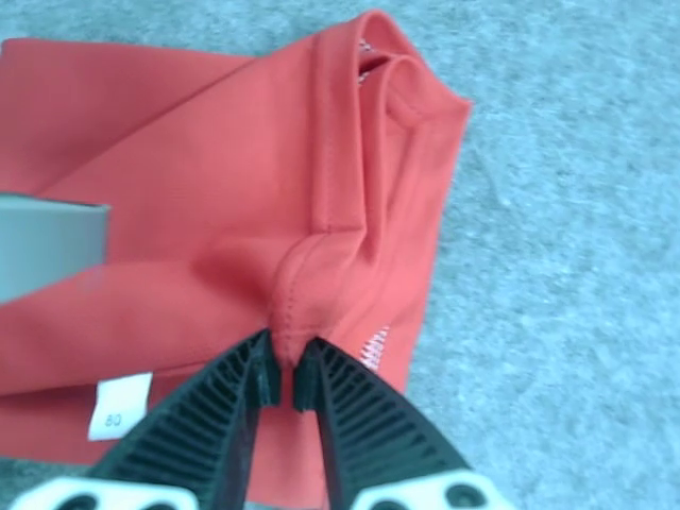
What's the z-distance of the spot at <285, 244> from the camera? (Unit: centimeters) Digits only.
14.5
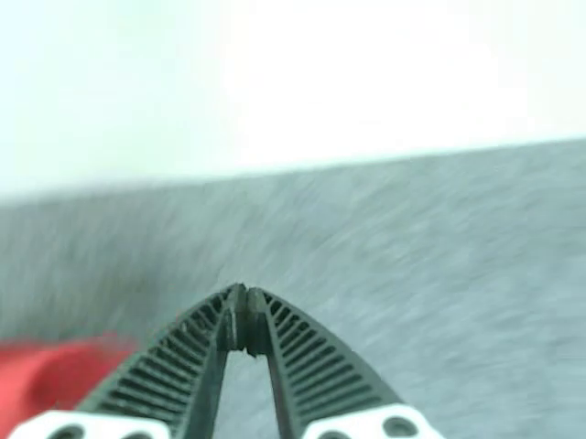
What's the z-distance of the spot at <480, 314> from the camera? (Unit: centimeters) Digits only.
27.2
